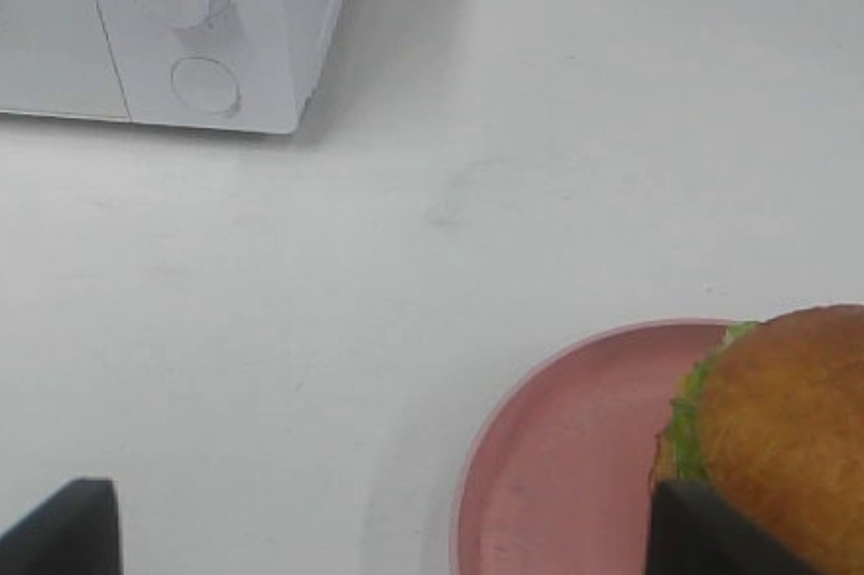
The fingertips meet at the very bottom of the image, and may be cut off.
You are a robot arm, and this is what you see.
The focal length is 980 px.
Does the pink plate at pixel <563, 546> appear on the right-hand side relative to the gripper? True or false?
true
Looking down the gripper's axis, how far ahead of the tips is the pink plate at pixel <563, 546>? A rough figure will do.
217 millimetres
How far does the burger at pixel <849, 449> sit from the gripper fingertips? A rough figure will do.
227 millimetres
